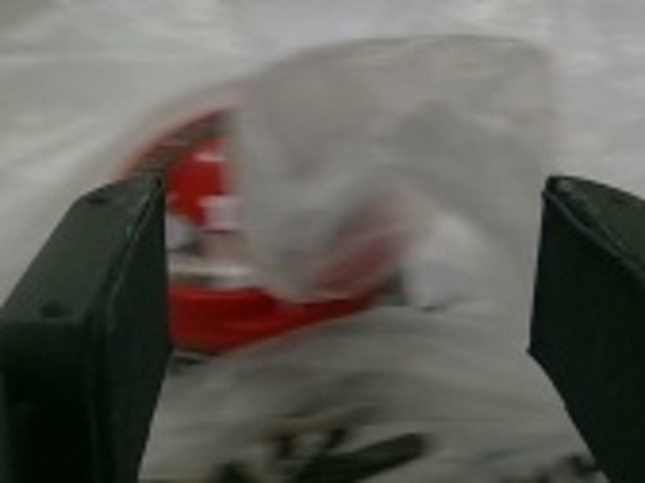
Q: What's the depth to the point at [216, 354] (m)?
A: 0.167
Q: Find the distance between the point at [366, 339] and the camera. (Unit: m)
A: 0.165
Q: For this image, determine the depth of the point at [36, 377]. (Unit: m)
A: 0.073
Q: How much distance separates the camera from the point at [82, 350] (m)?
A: 0.072
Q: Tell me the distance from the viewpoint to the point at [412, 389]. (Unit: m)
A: 0.164
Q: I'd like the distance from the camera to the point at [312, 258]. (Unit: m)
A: 0.161
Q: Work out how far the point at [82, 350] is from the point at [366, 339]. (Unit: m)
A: 0.098
